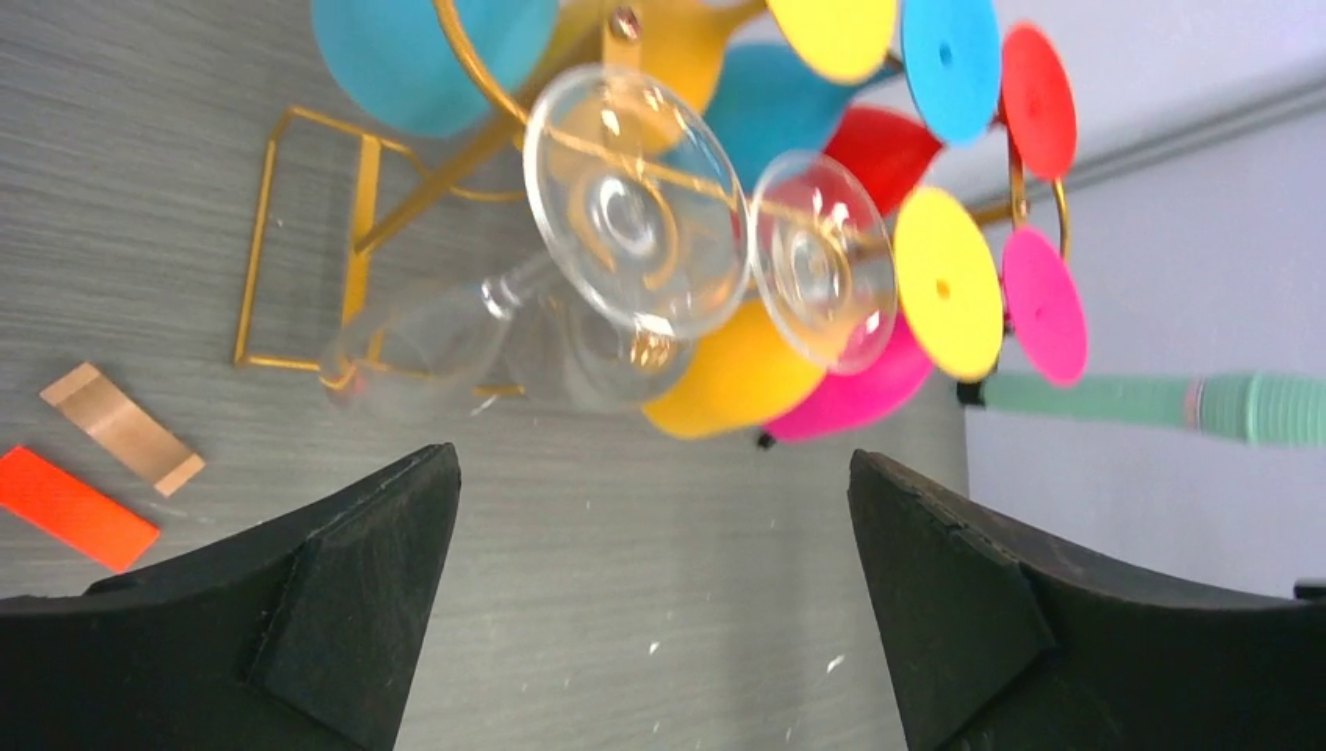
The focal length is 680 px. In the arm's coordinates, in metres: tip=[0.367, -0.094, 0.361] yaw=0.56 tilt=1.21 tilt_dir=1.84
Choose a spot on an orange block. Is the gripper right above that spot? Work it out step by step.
Orange block: pixel (47, 496)
Where the gripper would land: (315, 511)
Error right in the picture ≈ -0.125 m
Error up in the picture ≈ 0.004 m
Picture right, in the arm's axes = (cos(yaw), sin(yaw)) = (cos(0.56), sin(0.56)) = (0.847, 0.531)
Picture up, in the arm's axes = (-sin(yaw), cos(yaw)) = (-0.531, 0.847)
Move = error right * picture right + error up * picture up = -0.125 * (0.847, 0.531) + 0.004 * (-0.531, 0.847) = (-0.108, -0.063) m
Target = tip + move = (0.367, -0.094) + (-0.108, -0.063) = (0.259, -0.157) m
Length of the move = sqrt((-0.108)^2 + (-0.063)^2) = 0.125 m
Lined up (within 0.02 m)? 0.125 >= 0.02, so no
